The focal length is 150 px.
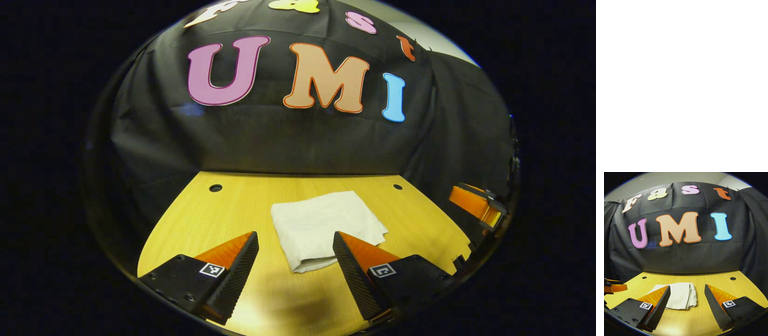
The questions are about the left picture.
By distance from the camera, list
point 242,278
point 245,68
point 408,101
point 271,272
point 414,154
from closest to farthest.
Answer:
point 242,278 → point 271,272 → point 245,68 → point 408,101 → point 414,154

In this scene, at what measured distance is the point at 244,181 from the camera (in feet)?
1.926

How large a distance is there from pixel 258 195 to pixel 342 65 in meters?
0.609

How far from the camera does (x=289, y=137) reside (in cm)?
52.4

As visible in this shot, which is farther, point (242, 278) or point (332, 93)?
point (332, 93)

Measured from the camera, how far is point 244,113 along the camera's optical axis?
444mm

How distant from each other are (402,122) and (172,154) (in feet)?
3.380

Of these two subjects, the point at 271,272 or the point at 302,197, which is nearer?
the point at 271,272

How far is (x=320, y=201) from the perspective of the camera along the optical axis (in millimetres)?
451

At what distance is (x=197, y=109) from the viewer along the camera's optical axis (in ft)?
1.295

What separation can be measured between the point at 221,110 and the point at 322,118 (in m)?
0.359

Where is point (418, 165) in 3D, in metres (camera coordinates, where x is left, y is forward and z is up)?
(-0.747, 0.710, 0.041)

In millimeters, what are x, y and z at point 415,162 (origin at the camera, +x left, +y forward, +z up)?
(-706, 696, 65)

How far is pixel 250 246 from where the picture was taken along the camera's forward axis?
113mm

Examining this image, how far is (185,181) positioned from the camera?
21.09 inches

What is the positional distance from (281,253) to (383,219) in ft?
1.168

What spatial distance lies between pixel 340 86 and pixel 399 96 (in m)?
0.300

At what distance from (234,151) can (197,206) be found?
26.9 centimetres

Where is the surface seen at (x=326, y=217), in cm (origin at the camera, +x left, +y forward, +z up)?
(-7.3, 37.5, -13.9)

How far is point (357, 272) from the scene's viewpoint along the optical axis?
7.1 cm

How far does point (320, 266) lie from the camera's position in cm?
27.0

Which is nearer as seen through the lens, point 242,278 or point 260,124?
point 242,278

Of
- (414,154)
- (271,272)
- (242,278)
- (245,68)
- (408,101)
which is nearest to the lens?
(242,278)
